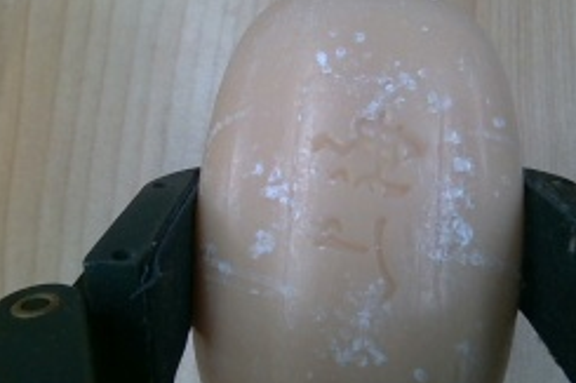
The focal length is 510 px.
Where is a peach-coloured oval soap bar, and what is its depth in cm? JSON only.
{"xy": [360, 212], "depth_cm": 7.4}
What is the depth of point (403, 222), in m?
0.075
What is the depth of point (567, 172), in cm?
13.9
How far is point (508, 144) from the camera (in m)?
0.083
